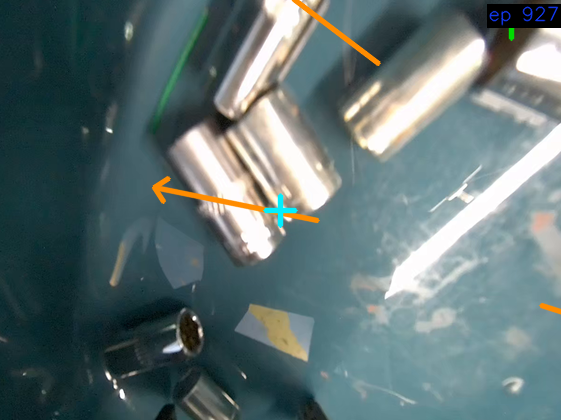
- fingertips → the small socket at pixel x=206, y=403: 12 millimetres
